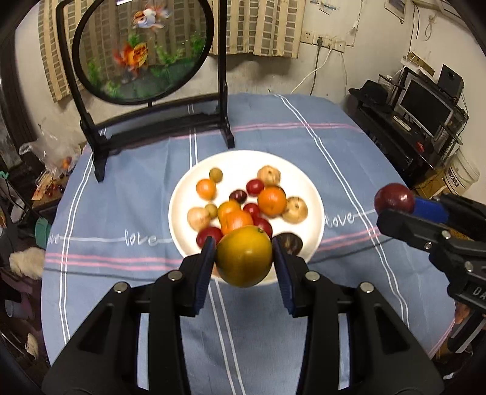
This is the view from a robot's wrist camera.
For someone facing the camera, would it be right to tell them the red fruit at (x=395, y=196) is on their right compared to the goldfish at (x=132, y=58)? No.
If the goldfish were nudged slightly rightward in the image, would it get farther sideways from the big orange at (x=272, y=199)? No.
After a 90-degree counterclockwise rotation of the image, is the red fruit at (x=395, y=196) positioned below or above the big orange at (x=272, y=199)? Above.
If each half of the frame held a separate inventory, which half's inventory, left or right, would contain the black stand at (x=135, y=128)? Left.
A curtain is lowered over the photo from its top edge. Which of the big orange at (x=272, y=199) or the goldfish gets covered first? The goldfish.
